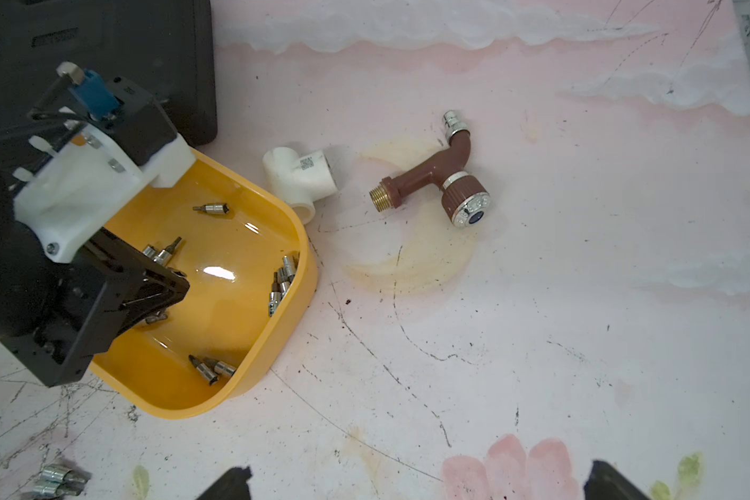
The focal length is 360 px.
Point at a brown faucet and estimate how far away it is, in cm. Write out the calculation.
Position in the image: (466, 198)
Edge pixels: (419, 164), (478, 220)
Size in the image = √((478 - 419)² + (220 - 164)²) = 81 px
Actual size ≈ 7.2 cm
Depth = focal length × actual size / size in the image = 360 × 7.2 / 81 = 32.0 cm
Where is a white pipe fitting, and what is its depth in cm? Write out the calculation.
Position in the image: (299, 177)
Edge pixels: (273, 149), (323, 197)
Size in the image = √((323 - 273)² + (197 - 149)²) = 69 px
Actual size ≈ 6.0 cm
Depth = focal length × actual size / size in the image = 360 × 6.0 / 69 = 31.3 cm
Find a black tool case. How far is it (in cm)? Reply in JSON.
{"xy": [130, 25], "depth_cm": 32.7}
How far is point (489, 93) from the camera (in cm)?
36.4
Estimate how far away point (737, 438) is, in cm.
27.4
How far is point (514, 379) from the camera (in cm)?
29.4
